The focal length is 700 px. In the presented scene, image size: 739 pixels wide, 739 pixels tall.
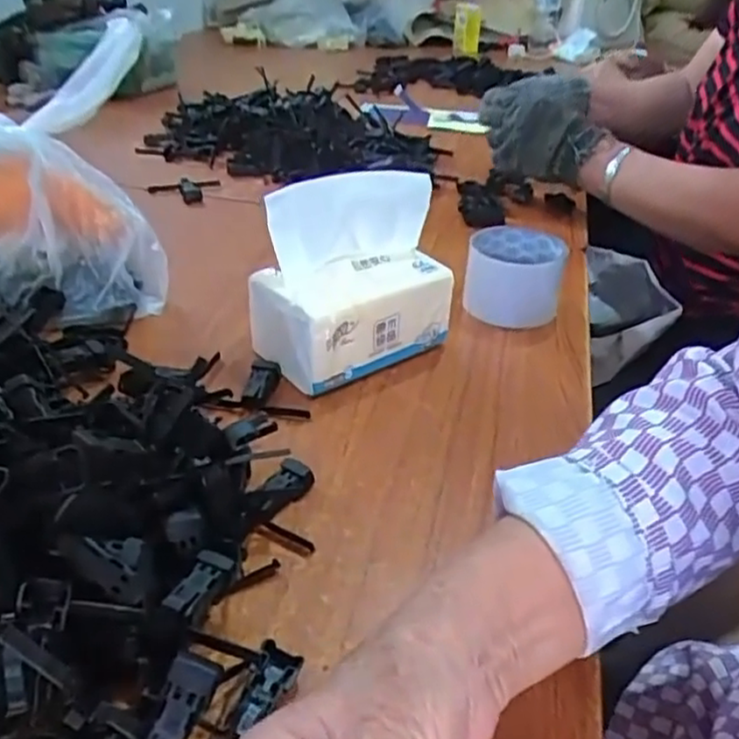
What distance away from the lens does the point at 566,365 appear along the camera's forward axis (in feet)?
1.796

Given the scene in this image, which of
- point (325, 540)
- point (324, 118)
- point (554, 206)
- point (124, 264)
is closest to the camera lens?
point (325, 540)

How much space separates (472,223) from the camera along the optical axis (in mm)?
765

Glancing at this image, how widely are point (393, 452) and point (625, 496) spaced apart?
196 mm

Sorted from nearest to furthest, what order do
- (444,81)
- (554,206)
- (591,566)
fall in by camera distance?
(591,566)
(554,206)
(444,81)

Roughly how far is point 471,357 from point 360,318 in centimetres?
11.4

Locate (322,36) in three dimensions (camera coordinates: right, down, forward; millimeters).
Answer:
(-116, -825, 1729)

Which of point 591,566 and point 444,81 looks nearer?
point 591,566

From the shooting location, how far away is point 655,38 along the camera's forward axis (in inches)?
80.53

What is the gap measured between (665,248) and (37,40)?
41.26 inches

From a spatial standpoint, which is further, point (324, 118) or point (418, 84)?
point (418, 84)

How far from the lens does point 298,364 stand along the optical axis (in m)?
0.503

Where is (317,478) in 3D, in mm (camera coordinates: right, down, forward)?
(-33, 69, 439)

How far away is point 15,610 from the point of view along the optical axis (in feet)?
0.978

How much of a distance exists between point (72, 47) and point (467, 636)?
1231 millimetres

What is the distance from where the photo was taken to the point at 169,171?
3.006 ft

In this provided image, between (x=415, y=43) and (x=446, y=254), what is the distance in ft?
3.553

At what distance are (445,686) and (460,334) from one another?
0.398 meters

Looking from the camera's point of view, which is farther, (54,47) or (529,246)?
(54,47)

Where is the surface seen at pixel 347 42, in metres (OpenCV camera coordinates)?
(-0.056, -0.825, 1.761)

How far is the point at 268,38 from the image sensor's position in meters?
1.758

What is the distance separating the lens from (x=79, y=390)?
0.475 meters

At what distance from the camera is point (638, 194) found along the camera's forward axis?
2.472 feet
